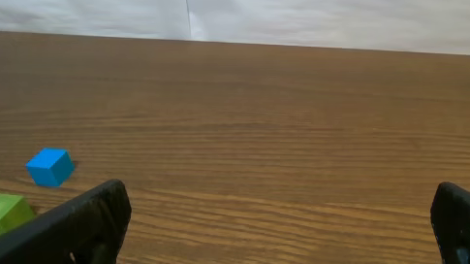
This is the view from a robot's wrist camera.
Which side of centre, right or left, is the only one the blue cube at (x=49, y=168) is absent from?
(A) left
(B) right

B

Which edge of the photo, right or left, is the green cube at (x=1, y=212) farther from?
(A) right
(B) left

A

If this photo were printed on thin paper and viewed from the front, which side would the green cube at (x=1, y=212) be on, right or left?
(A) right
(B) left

B

